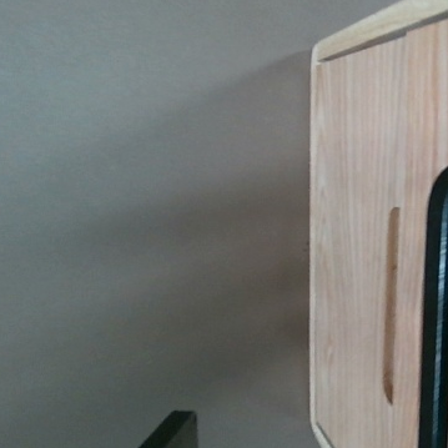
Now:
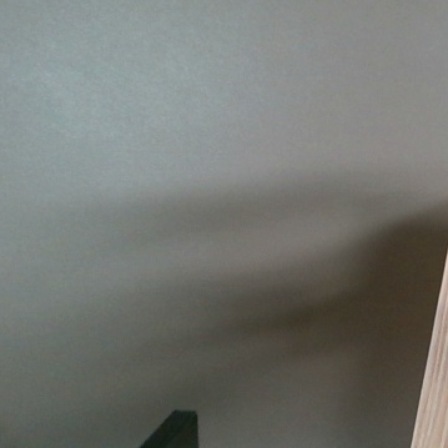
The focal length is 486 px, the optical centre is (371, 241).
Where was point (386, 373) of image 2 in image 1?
[203, 281]
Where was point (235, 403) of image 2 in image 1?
[24, 329]
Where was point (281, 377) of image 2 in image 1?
[75, 295]
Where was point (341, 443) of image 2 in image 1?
[166, 359]
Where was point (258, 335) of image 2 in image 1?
[36, 252]
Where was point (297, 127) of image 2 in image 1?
[25, 14]
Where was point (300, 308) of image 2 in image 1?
[81, 219]
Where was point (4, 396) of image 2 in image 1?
out of view
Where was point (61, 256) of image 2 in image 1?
out of view
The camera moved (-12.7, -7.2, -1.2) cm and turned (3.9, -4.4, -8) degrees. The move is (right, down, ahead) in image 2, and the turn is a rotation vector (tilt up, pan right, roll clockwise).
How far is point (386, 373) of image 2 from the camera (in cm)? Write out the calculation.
In image 1: (203, 281)
Lens distortion: small
With the camera's turn undone = (203, 281) rotated by (-3.9, 4.4, 8) degrees = (237, 292)
Shift in x = 237 - 386 = -149 px
Pixels from centre = 237 - 371 = -134 px
Depth = (focal length * move right - pixels from centre * move ahead) / shift = (486 * (-12.7) - (-134) * (-1.2)) / (-149) = (-6172.2 - 160.8) / (-149) = -6333 / (-149) = 42.5 cm
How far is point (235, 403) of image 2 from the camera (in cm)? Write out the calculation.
In image 1: (24, 329)
Lens distortion: small
With the camera's turn undone = (24, 329) rotated by (-3.9, 4.4, 8) degrees = (64, 313)
Shift in x = 64 - 235 = -171 px
Pixels from centre = 64 - 371 = -307 px
Depth = (focal length * move right - pixels from centre * move ahead) / shift = (486 * (-12.7) - (-307) * (-1.2)) / (-171) = (-6172.2 - 368.4) / (-171) = -6540.6 / (-171) = 38.2 cm
